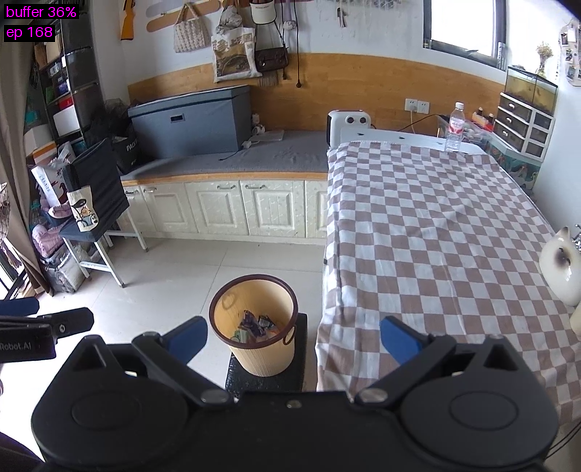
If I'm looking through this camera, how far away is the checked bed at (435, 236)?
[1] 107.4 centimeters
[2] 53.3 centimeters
[2]
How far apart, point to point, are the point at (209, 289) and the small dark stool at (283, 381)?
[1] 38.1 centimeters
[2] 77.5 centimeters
[2]
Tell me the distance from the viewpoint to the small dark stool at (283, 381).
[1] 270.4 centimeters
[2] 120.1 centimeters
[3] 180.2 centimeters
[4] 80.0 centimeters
[4]
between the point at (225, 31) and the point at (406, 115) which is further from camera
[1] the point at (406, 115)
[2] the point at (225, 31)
[1]
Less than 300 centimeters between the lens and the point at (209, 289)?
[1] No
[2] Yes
[2]
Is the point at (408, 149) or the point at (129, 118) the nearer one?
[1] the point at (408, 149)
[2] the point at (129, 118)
[1]
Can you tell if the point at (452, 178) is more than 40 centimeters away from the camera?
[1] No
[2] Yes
[2]
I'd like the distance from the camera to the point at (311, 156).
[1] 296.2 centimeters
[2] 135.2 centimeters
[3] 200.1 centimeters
[2]
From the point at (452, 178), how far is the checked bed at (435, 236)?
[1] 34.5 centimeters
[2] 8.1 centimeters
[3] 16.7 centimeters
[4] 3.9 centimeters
[1]
